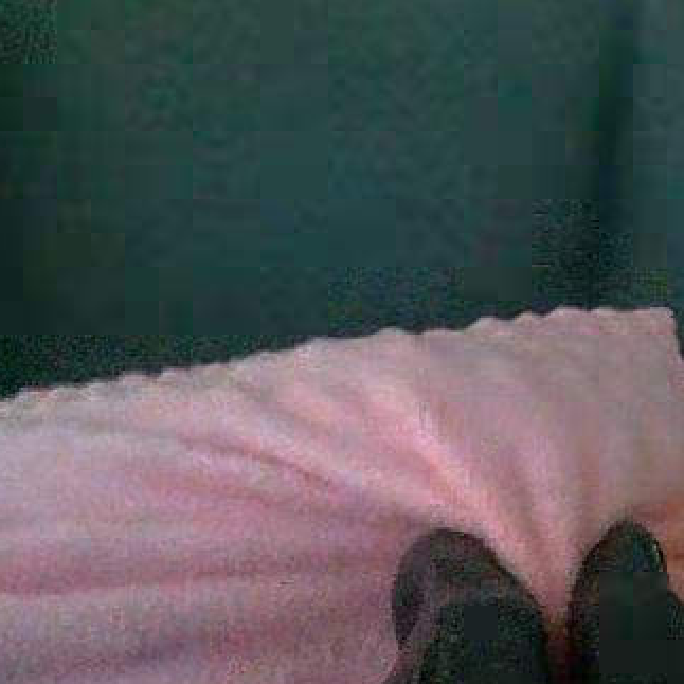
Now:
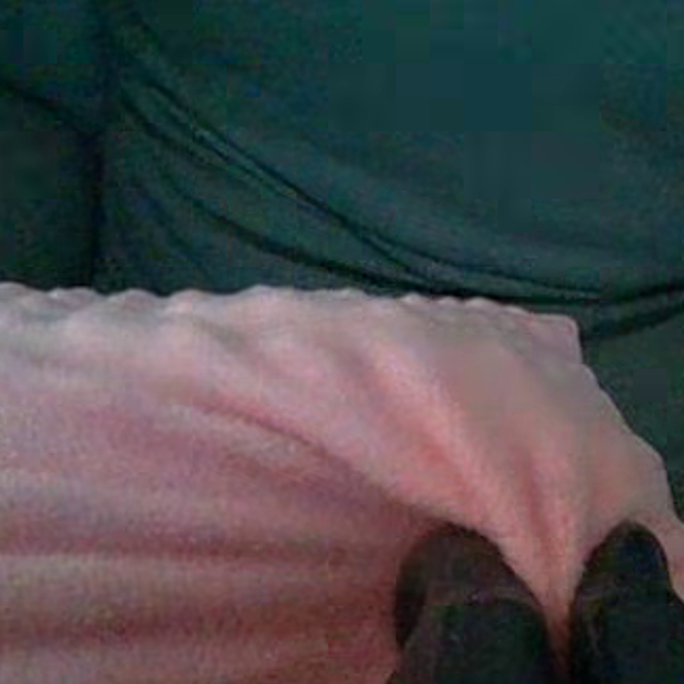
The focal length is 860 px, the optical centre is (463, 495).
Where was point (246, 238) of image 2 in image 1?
hidden
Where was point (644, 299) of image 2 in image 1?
hidden
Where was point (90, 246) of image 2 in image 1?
hidden
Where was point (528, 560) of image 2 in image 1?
moved
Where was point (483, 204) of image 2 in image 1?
hidden
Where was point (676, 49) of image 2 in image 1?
[432, 228]
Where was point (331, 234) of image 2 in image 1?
hidden
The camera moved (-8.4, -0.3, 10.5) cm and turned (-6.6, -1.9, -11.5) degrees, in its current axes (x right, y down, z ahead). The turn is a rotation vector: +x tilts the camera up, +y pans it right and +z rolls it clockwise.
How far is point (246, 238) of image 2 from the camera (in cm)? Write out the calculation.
Match in image 1: hidden, so can't triangulate
Estimated depth: about 58.7 cm
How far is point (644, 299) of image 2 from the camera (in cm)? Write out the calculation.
Match in image 1: hidden, so can't triangulate
Estimated depth: about 60.7 cm
